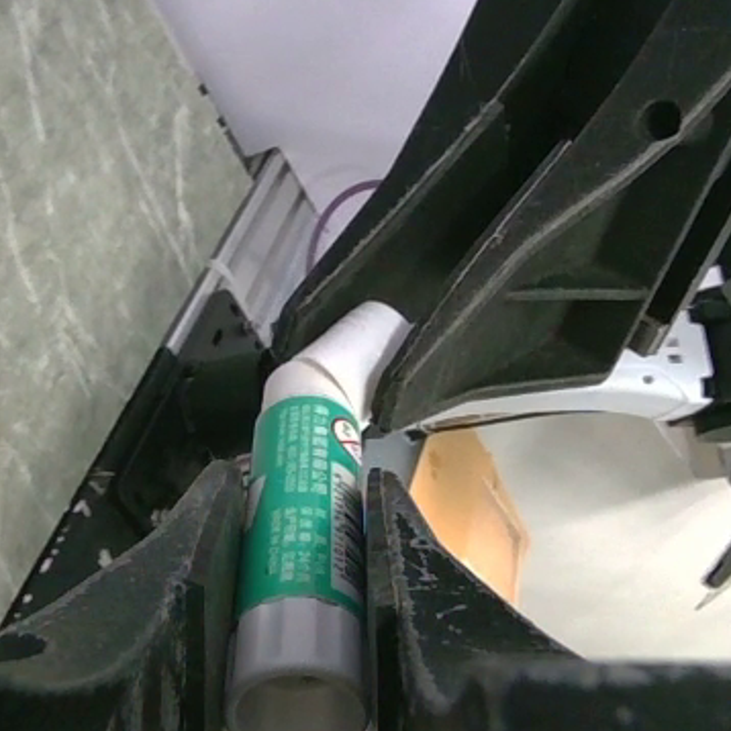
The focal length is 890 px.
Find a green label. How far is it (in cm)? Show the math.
Position in the image: (305, 501)
Edges: (247, 504), (359, 506)
Size in pixels = √((359 − 247)² + (506 − 504)²) = 112 px
Physical size ≈ 1.6 cm
Depth = focal length × physical size ÷ size in pixels = 890 × 1.6 ÷ 112 = 12.7 cm
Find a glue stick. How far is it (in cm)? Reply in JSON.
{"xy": [317, 393], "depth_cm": 15.6}
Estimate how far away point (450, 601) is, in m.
0.088
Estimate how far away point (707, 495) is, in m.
1.175
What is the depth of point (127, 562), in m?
0.097
